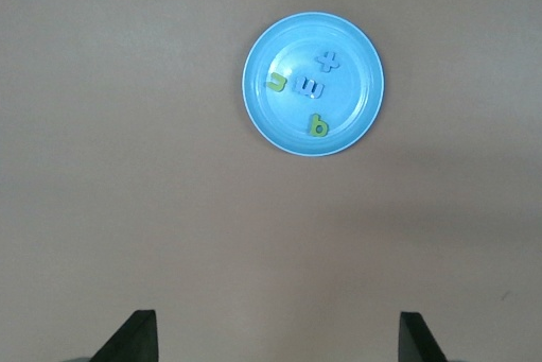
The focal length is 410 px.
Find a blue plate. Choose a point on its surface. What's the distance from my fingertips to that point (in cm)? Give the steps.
Where the fingertips would meet: pixel (277, 335), depth: about 16.4 cm
Blue plate: pixel (313, 84), depth: about 59.9 cm
Forward = object depth - fingertip depth = 59.9 - 16.4 = 43.5 cm
Right of the fingertips: about 2.5 cm
Down from the fingertips: about -20.1 cm
Distance = sqrt(forward^2 + right^2 + down^2) = sqrt(43.5^2 + 2.5^2 + (-20.1)^2) = 48.0 cm
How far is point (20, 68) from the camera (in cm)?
60.3
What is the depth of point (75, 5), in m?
0.58
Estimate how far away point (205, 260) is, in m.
0.66
